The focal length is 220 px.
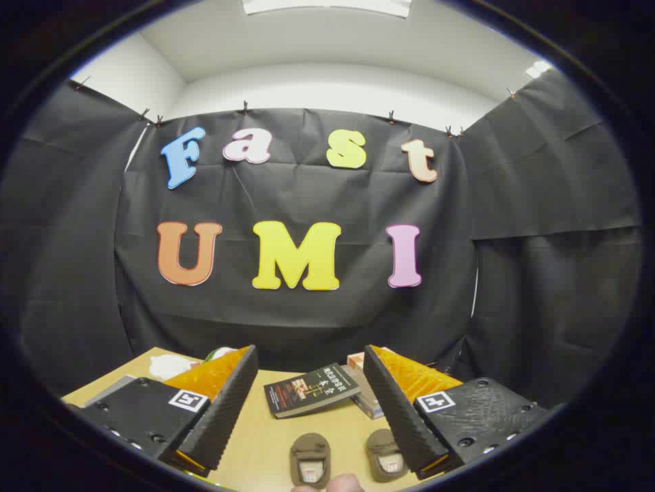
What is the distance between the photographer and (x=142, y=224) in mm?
783

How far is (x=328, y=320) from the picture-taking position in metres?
0.84

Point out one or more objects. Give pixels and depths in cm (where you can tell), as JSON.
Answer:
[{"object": "table", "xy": [266, 444]}, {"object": "dark book", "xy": [311, 389], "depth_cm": 50.7}]

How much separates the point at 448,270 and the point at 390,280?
12.28 inches

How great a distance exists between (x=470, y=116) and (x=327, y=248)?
1542 mm

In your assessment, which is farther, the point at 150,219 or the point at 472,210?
the point at 472,210

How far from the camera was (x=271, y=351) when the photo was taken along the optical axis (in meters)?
0.80

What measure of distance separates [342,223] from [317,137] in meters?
0.51

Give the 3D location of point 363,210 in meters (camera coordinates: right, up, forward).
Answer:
(0.154, 0.173, 0.925)

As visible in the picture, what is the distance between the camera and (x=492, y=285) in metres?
0.81

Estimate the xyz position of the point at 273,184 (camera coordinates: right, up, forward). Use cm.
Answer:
(-23.1, 30.5, 89.2)

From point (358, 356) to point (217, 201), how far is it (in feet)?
3.01

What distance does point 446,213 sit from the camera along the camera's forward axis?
3.160ft

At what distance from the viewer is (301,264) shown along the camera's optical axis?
0.87 metres

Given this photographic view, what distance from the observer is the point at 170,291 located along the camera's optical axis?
77.3cm

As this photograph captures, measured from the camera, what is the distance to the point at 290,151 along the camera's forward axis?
0.93 metres

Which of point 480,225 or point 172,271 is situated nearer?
point 172,271
